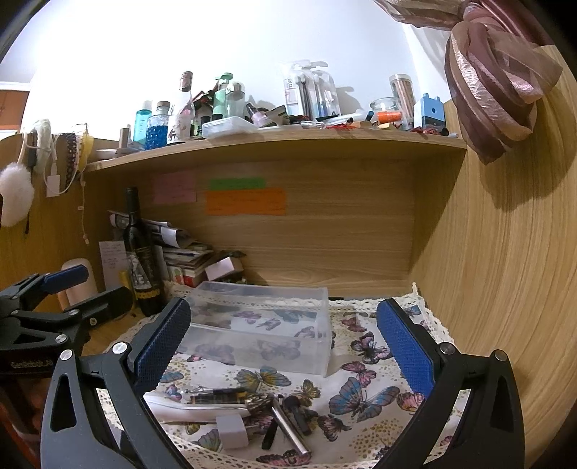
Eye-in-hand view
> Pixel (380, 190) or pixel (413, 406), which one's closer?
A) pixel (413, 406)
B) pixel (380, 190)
A
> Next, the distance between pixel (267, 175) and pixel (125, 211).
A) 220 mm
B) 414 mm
B
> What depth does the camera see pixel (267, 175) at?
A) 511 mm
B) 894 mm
A
